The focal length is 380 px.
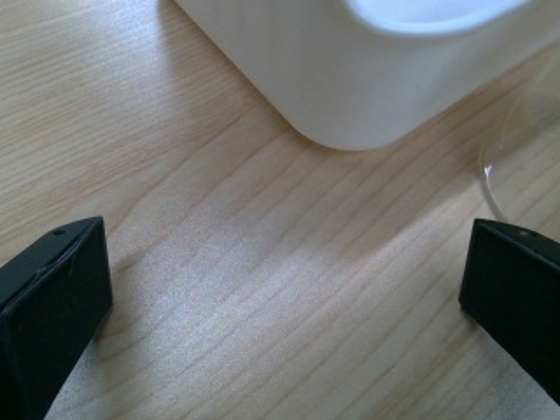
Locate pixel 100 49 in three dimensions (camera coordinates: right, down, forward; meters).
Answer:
(-0.068, -0.061, 0.139)

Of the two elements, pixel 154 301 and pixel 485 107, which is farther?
pixel 485 107

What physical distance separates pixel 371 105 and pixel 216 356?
0.072 metres

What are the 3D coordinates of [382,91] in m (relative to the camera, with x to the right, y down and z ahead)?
(0.023, -0.026, 0.087)

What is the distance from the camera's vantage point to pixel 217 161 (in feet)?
0.393

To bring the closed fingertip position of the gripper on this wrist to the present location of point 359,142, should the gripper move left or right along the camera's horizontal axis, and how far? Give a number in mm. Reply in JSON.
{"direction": "right", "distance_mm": 22}

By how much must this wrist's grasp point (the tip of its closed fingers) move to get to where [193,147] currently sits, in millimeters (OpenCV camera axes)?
(-29, -28, 8)

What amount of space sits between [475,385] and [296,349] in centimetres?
4.4

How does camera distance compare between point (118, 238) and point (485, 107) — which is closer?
point (118, 238)

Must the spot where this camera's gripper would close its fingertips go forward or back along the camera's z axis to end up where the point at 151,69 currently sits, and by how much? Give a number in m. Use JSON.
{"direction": "forward", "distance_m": 0.022}

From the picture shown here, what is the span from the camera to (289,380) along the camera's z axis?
0.307 feet

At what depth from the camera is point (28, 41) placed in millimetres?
139

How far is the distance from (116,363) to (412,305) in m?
0.078

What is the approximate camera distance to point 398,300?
0.342 ft

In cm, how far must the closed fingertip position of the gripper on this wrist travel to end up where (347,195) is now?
2.3

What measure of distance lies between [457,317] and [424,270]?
14 mm

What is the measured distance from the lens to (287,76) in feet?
0.324

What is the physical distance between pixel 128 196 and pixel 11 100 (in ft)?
0.199

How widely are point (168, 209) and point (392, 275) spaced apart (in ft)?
0.219

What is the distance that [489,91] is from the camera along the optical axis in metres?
0.140

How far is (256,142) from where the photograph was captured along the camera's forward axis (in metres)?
0.124

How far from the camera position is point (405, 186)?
0.120 metres

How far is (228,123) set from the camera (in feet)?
0.416

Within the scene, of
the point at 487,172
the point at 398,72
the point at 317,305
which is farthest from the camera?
the point at 487,172

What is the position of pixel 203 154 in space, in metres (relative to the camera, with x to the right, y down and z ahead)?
(-0.025, -0.018, 0.121)

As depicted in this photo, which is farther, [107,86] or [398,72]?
[107,86]

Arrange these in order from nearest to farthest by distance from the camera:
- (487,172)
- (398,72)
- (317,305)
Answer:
(398,72), (317,305), (487,172)
